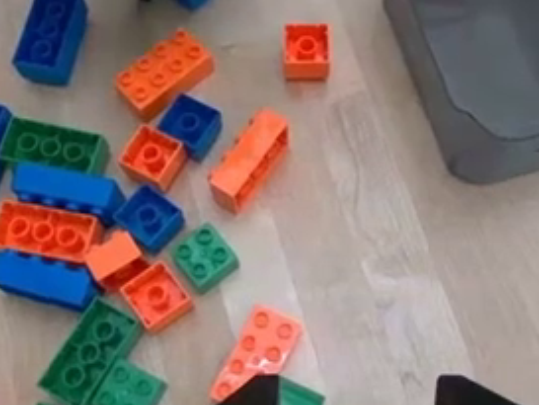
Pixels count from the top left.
(1) left or right: which way does the orange brick at column 176, row 64 go to reach the grey bin at column 520, row 6?
Solution: Right
(2) Is the orange brick at column 176, row 64 narrow enough to fit between the fingers when they open to 0.07 metres?
Solution: Yes
